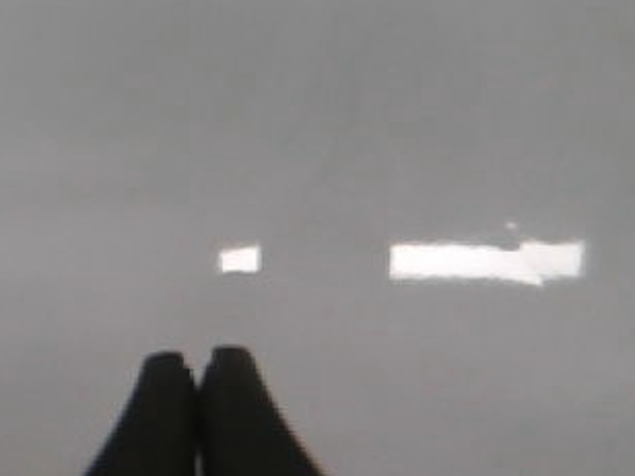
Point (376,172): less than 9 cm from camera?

No.

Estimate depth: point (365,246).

17.5 cm.

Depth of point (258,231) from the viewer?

17.5 cm.

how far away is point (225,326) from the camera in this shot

17.6 cm.

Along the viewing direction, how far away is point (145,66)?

17.3 cm.

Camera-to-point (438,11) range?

17.1 cm.

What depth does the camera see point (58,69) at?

17.3 cm.

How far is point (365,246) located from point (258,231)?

1.8 cm.

